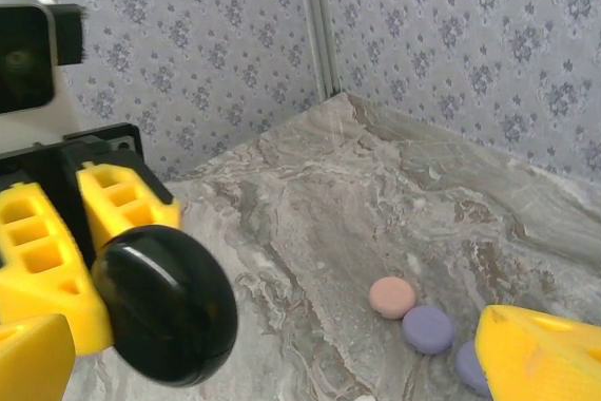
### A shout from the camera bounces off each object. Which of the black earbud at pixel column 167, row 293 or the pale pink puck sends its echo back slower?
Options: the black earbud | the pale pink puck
the pale pink puck

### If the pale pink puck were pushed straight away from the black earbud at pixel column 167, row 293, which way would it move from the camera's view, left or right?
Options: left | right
right

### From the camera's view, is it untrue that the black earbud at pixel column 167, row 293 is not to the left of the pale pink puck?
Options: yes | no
yes

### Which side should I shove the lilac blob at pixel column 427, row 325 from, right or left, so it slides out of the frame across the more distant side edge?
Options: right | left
right

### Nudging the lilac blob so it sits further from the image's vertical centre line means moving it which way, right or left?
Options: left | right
right

